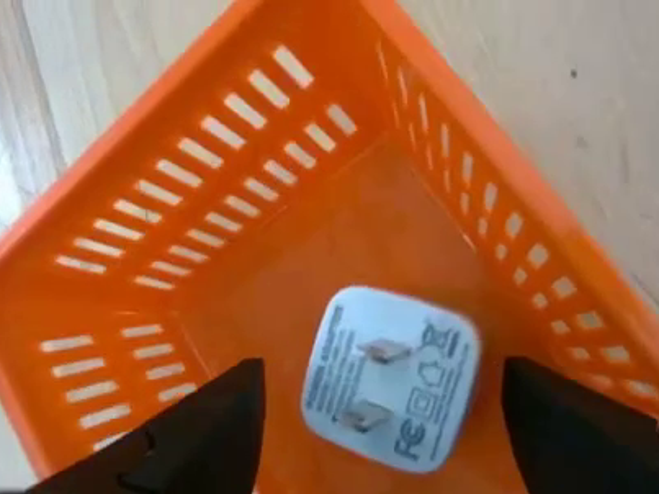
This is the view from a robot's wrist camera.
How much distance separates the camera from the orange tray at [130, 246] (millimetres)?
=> 134 mm
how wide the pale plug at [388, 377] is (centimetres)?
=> 3.2 cm
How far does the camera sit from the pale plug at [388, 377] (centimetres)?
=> 10.6 cm
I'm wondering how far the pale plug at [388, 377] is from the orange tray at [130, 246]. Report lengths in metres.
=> 0.074 m
